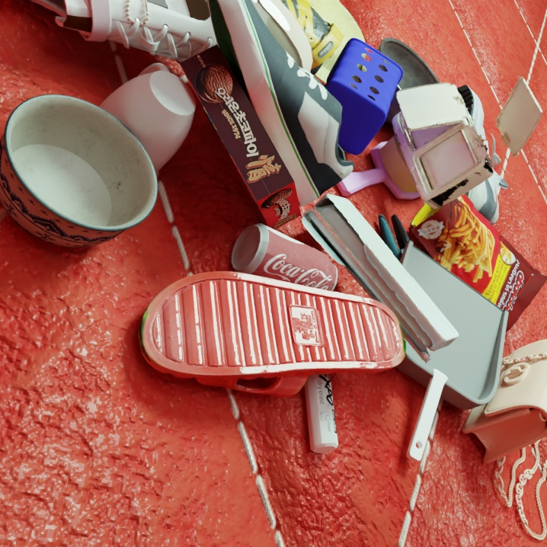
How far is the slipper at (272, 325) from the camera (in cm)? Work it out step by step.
Opposite edges: (145, 311), (404, 358)
Physical size across the view ≈ 23.3 cm
Apparent size = √((404 − 145)² + (358 − 311)²) = 263 px
Focal length ≈ 700 px
Depth = focal length × physical size / apparent size = 700 × 23.3 / 263 = 62.0 cm
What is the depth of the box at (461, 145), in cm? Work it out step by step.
Opposite edges: (393, 116), (541, 116)
Physical size across the view ≈ 18.0 cm
Apparent size = 541 − 393 = 148 px
Depth = focal length × physical size / apparent size = 700 × 18.0 / 148 = 85.1 cm
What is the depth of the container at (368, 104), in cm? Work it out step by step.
Opposite edges: (386, 55), (338, 144)
Physical size across the view ≈ 12.7 cm
Apparent size = √((386 − 338)² + (144 − 55)²) = 101 px
Depth = focal length × physical size / apparent size = 700 × 12.7 / 101 = 88.0 cm
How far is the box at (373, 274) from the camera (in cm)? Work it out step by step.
Opposite edges: (316, 201), (447, 346)
Physical size across the view ≈ 20.1 cm
Apparent size = √((447 − 316)² + (346 − 201)²) = 195 px
Depth = focal length × physical size / apparent size = 700 × 20.1 / 195 = 72.2 cm
